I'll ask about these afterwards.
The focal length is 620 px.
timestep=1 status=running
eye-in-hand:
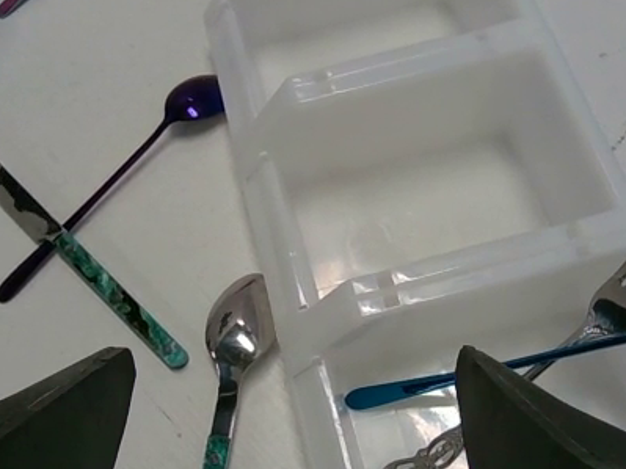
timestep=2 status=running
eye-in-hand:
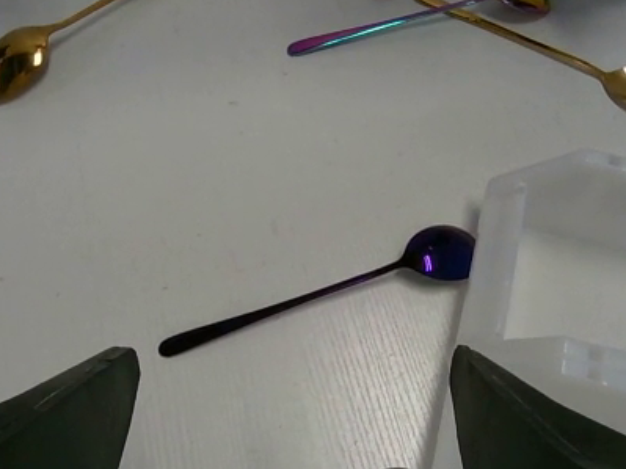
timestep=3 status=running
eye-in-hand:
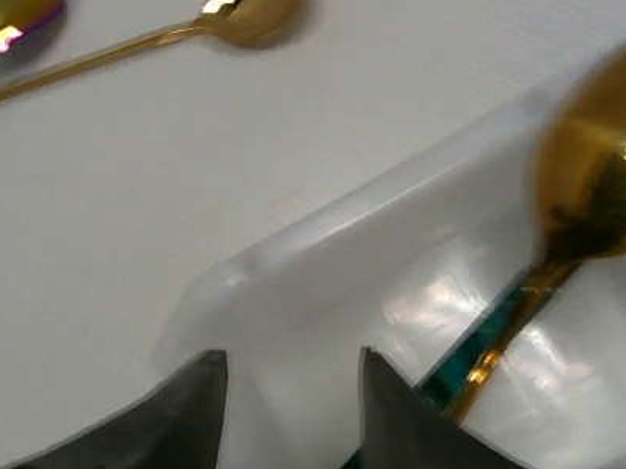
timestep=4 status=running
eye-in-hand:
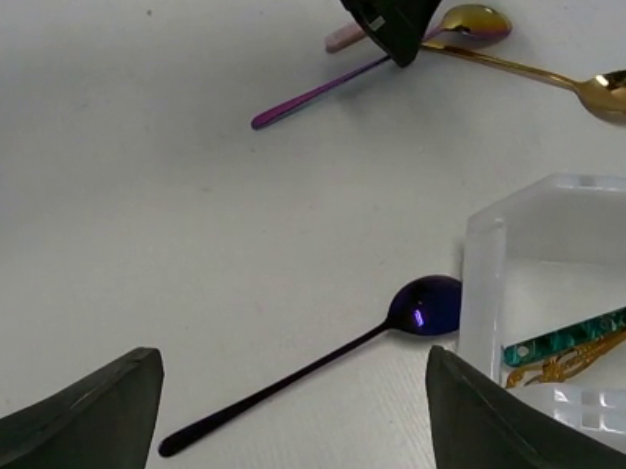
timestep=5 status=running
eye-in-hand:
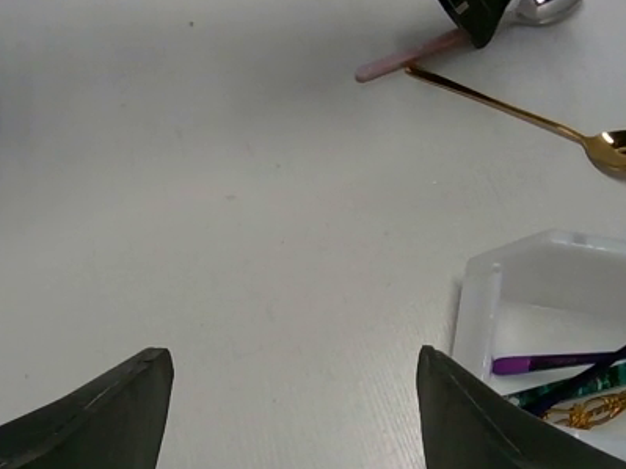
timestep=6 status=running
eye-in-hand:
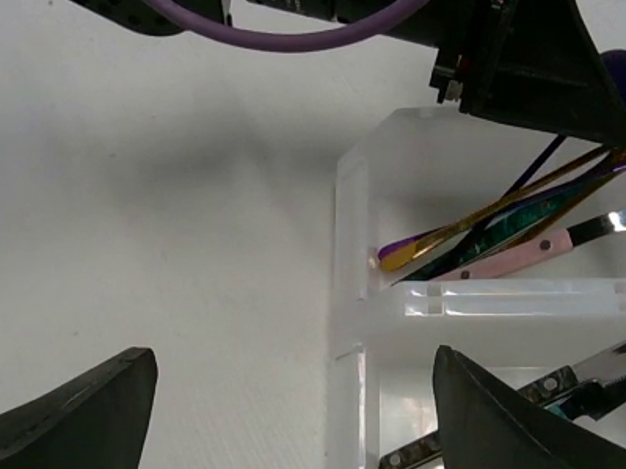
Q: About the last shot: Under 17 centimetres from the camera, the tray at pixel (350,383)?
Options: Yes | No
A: No
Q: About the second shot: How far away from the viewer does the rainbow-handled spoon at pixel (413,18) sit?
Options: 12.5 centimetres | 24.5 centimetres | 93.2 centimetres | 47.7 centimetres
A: 47.7 centimetres
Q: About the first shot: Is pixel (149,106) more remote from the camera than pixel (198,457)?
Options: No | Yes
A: Yes
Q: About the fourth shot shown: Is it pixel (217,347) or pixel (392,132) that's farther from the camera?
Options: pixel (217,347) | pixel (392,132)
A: pixel (392,132)
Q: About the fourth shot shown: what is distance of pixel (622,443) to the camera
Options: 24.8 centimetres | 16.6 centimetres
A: 24.8 centimetres
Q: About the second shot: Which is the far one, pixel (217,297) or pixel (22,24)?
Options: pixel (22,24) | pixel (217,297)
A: pixel (22,24)
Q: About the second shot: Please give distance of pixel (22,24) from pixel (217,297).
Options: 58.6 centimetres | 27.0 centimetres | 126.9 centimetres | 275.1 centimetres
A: 27.0 centimetres
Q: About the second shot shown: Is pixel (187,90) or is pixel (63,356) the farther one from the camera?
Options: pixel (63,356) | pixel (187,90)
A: pixel (187,90)
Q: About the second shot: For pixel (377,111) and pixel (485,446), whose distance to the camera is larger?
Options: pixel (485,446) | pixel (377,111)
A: pixel (377,111)
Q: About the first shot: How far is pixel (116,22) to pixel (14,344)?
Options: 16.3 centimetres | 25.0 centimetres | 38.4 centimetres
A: 25.0 centimetres
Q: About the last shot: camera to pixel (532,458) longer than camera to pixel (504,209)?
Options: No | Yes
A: No
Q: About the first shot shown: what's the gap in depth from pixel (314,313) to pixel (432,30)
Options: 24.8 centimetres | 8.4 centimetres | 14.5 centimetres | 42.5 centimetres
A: 14.5 centimetres
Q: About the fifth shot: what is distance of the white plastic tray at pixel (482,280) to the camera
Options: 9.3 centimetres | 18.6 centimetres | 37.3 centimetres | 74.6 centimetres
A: 37.3 centimetres
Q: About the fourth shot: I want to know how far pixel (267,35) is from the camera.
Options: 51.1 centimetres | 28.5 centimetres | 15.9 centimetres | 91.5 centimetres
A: 51.1 centimetres
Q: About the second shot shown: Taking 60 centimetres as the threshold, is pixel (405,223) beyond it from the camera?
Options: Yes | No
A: No
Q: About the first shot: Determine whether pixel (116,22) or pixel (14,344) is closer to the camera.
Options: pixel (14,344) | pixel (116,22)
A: pixel (14,344)
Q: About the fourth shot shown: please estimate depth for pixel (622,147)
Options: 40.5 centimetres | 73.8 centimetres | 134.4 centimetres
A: 40.5 centimetres
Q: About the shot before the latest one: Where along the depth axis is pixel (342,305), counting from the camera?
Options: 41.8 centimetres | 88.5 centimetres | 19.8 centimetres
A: 41.8 centimetres
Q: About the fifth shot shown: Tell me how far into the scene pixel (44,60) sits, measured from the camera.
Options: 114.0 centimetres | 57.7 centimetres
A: 57.7 centimetres
